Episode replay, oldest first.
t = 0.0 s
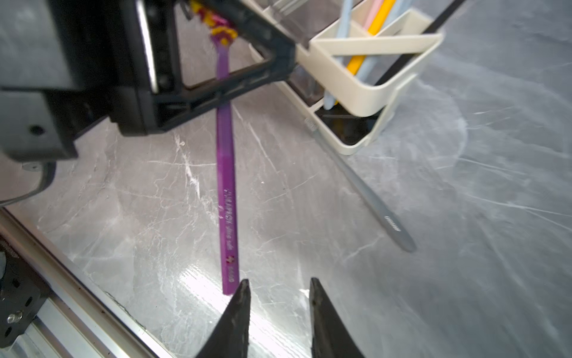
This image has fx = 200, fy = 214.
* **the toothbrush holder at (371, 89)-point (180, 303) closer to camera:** The toothbrush holder at (371, 89)
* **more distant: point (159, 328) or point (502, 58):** Point (502, 58)
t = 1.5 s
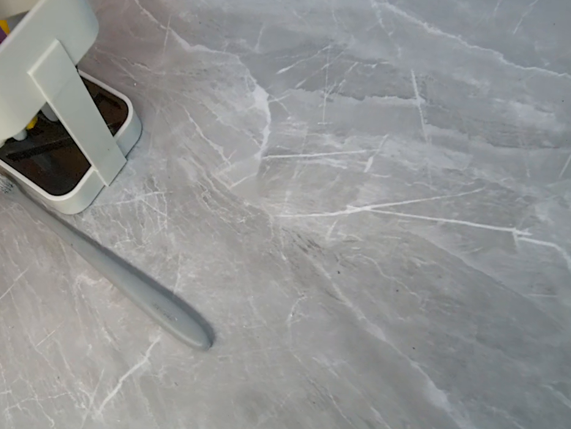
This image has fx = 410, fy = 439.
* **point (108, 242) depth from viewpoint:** 9.6 inches
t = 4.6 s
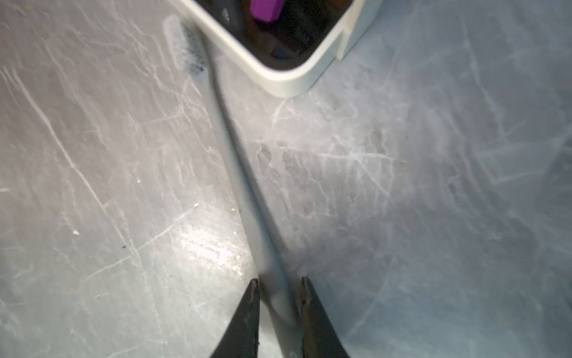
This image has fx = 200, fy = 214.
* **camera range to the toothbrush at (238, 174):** 3.8 inches
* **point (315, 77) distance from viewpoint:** 3.3 inches
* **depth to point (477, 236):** 3.5 inches
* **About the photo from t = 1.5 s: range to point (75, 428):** 8.0 inches
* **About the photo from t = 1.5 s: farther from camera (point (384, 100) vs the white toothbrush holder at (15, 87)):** Point (384, 100)
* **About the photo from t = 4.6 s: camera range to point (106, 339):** 4.4 inches
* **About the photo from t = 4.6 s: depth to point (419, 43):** 3.4 inches
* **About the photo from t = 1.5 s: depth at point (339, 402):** 8.6 inches
